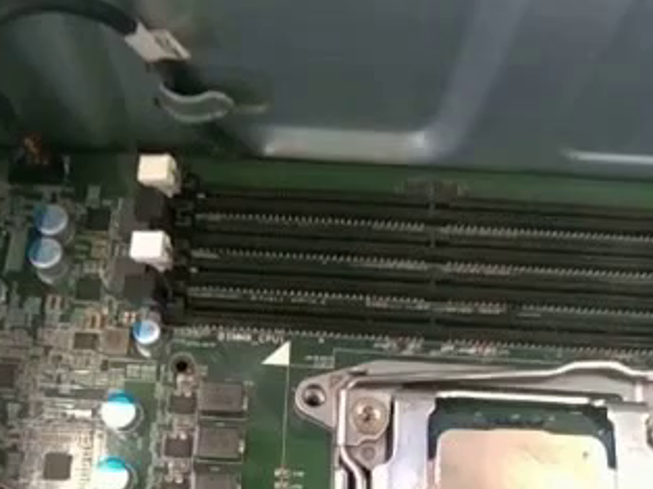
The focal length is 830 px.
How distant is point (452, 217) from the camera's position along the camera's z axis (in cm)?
21.3

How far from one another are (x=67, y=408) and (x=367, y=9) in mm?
112

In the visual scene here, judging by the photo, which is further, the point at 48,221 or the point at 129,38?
the point at 48,221

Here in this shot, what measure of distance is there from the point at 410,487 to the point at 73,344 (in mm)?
86

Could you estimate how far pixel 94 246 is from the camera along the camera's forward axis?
20.6cm

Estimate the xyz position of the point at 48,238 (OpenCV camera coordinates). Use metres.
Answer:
(-0.068, -0.002, 0.199)

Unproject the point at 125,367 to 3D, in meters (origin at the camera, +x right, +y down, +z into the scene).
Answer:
(-0.048, 0.030, 0.194)

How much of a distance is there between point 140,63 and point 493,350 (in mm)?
106

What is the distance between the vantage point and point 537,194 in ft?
0.72

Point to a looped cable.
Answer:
(50, 5)

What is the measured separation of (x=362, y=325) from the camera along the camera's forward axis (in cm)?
20.1

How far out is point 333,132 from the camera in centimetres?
21.6

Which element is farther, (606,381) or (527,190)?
(527,190)

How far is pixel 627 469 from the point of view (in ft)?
0.61

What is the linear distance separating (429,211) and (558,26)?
0.192 feet

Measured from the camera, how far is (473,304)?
0.20m

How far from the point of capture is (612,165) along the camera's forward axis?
21.9cm

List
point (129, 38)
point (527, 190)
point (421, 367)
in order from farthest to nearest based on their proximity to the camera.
point (527, 190) → point (421, 367) → point (129, 38)
